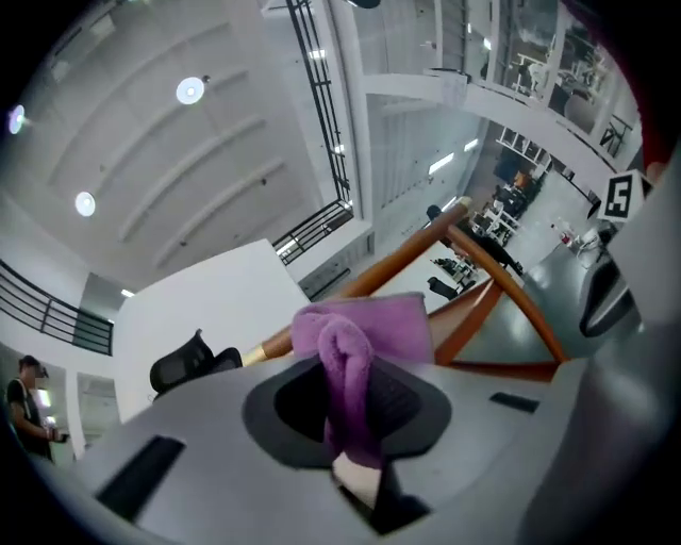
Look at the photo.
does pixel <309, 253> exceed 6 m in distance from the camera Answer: Nope.
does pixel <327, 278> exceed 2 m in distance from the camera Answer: Yep.
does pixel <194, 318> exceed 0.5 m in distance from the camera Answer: Yep.
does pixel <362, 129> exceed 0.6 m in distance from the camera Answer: Yep.
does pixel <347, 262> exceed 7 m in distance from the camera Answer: Nope.
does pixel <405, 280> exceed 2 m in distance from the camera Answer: Yep.
